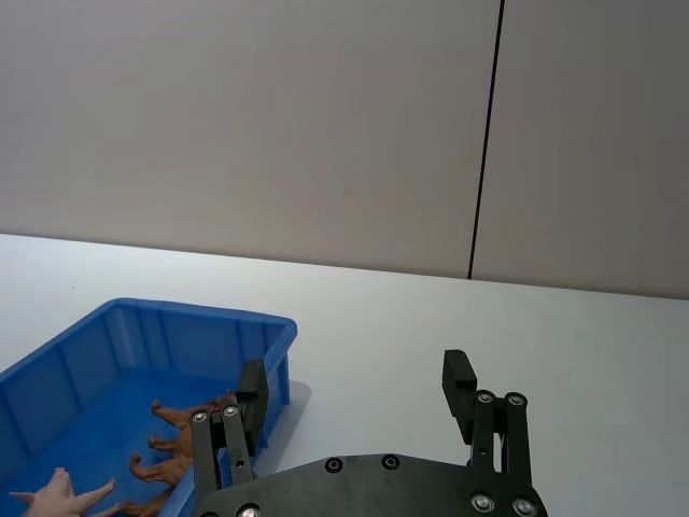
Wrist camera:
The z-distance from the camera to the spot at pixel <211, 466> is 0.129 m.
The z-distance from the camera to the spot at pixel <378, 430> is 0.339 m.
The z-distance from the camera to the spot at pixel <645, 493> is 0.285 m.
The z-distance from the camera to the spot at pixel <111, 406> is 0.353 m.
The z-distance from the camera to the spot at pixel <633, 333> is 0.447 m.
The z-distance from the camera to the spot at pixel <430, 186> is 0.534 m.
